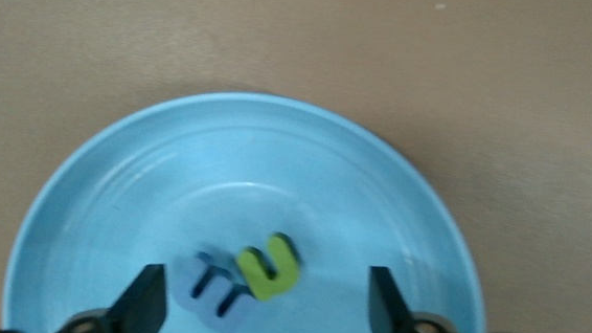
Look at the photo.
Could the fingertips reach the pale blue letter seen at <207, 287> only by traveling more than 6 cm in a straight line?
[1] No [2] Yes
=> 1
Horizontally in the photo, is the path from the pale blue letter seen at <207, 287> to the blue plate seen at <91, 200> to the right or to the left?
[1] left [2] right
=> 1
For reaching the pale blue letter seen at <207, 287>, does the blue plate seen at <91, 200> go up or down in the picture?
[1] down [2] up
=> 1
